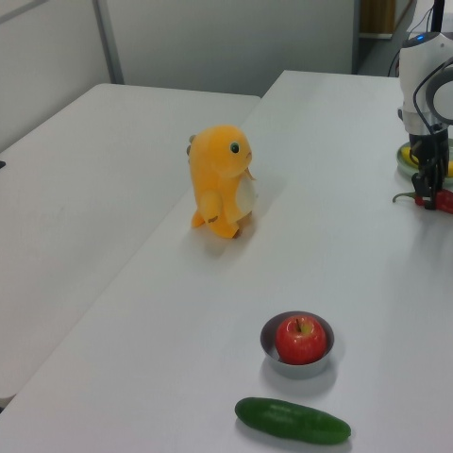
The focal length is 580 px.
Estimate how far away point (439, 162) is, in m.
1.199
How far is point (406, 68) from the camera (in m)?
1.075
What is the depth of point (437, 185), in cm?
124.7
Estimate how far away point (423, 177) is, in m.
1.155
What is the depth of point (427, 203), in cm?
122.0
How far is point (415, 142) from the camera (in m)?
1.154
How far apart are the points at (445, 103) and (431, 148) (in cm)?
17.9
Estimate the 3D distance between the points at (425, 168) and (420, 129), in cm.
8.8
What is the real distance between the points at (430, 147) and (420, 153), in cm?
2.5
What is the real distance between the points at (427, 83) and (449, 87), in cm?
10.9
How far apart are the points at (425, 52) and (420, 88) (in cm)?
6.6
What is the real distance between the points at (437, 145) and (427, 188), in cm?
8.9
